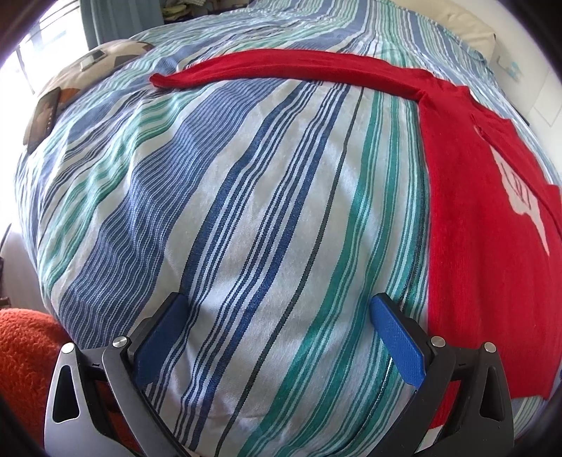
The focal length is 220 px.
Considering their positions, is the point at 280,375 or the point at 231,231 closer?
the point at 280,375

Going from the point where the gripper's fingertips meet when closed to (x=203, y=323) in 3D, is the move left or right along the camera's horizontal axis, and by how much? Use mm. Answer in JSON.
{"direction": "left", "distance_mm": 32}

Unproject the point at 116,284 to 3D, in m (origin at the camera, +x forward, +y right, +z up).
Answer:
(0.086, -0.084, -0.028)

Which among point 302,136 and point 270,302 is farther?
point 302,136

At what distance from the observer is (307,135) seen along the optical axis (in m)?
0.131

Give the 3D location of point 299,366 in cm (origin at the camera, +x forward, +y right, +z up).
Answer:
(7.6, 0.9, -5.6)

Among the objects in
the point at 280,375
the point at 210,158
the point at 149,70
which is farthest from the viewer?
the point at 149,70

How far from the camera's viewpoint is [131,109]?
0.537 ft

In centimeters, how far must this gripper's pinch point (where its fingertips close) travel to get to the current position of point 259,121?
11.3

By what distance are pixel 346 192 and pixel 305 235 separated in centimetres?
3.5

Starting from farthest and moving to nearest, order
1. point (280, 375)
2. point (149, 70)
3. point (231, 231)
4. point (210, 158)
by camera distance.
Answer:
point (149, 70), point (210, 158), point (231, 231), point (280, 375)

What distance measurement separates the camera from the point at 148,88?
18.9 cm

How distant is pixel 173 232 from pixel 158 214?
16 millimetres

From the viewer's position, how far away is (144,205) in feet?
0.343

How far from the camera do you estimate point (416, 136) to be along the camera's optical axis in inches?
5.62

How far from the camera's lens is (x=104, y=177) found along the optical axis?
0.377 ft

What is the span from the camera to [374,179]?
4.61 inches

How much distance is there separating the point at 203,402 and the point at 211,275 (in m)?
0.062

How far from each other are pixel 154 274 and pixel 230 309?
1.64 inches

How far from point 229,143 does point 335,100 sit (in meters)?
0.101

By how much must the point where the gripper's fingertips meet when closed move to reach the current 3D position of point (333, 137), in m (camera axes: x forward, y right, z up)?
(0.001, 0.038, 0.098)

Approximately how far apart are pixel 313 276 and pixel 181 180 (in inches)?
3.49

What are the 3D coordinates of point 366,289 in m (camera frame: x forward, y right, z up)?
(0.091, 0.041, -0.027)

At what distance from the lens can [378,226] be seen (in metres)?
0.103

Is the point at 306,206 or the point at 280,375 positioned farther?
the point at 306,206

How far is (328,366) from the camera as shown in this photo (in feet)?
0.249

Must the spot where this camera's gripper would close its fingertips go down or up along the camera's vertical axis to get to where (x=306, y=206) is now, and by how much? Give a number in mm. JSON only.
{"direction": "up", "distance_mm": 47}
